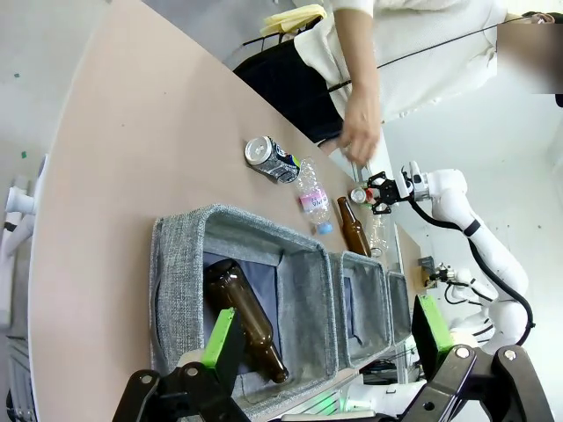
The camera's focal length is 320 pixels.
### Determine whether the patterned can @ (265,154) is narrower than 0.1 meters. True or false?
true

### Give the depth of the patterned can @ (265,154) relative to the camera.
501 millimeters

